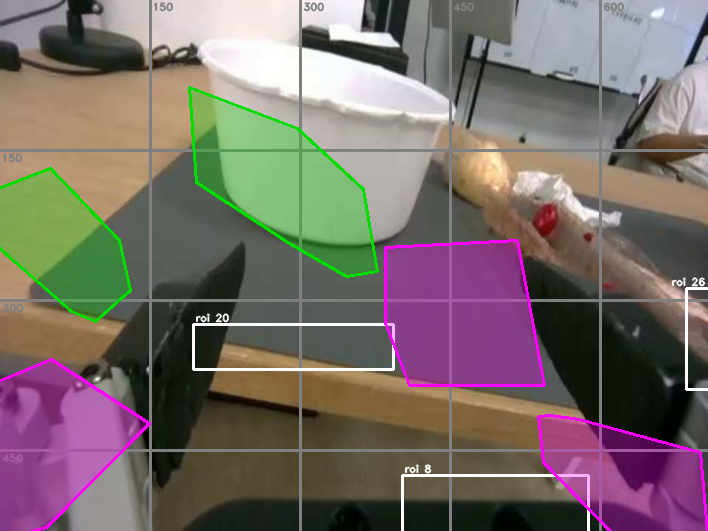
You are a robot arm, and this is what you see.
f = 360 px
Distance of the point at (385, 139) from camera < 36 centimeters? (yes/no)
yes
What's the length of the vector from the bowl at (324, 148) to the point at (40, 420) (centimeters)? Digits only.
21.3
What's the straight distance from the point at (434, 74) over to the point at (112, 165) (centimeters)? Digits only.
283.8
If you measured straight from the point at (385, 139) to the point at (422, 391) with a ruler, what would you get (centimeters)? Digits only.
13.8
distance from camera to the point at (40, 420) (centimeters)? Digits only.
7.2
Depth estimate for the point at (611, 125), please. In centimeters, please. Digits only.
297.2
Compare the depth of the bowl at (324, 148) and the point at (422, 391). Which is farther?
bowl at (324, 148)
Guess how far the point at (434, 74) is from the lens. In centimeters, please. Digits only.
283.1
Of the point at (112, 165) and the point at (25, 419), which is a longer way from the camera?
point at (112, 165)
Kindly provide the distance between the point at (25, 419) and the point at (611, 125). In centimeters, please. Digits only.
376.2
